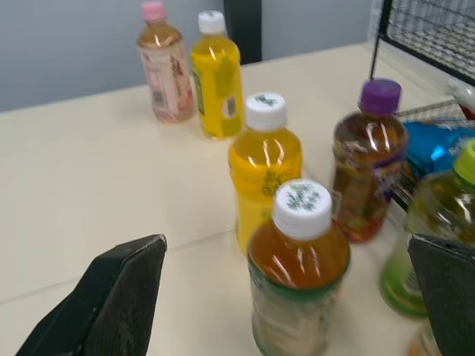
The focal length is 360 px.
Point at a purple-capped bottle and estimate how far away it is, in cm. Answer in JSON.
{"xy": [370, 139], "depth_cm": 28.3}
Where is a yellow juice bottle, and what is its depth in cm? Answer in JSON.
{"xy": [216, 73], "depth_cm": 42.9}
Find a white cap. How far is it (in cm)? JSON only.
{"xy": [303, 205], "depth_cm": 18.5}
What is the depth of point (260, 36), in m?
0.803
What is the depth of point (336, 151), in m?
0.306
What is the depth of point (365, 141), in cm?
28.4
